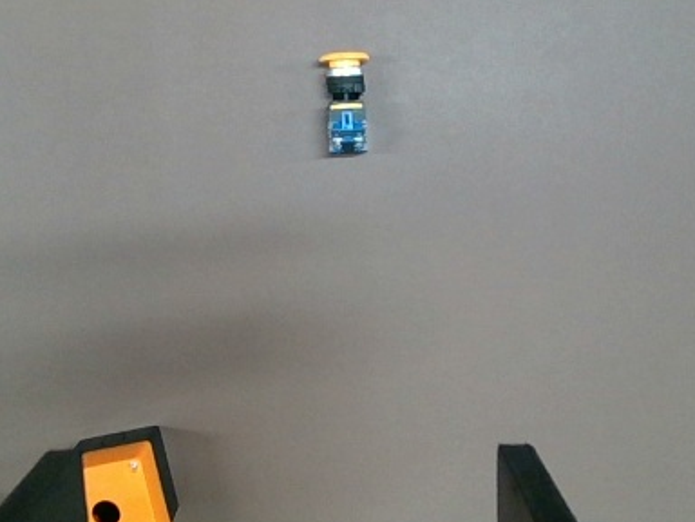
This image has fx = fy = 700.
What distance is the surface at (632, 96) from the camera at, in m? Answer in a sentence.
It's 0.558 meters away.
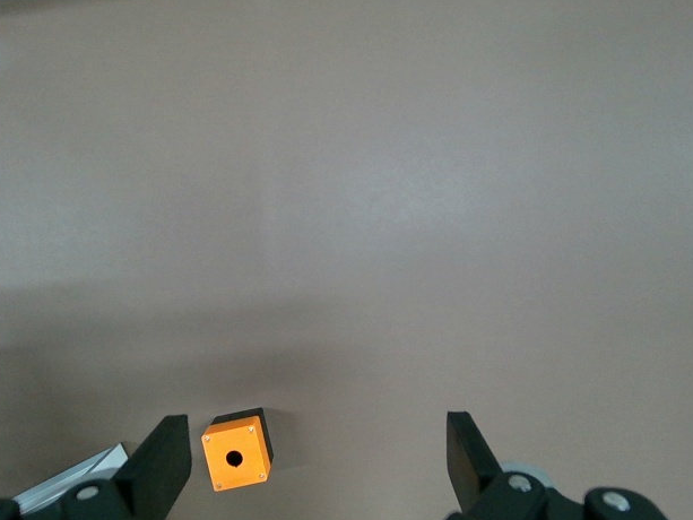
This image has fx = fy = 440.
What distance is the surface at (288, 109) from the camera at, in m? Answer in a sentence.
It's 0.605 meters away.
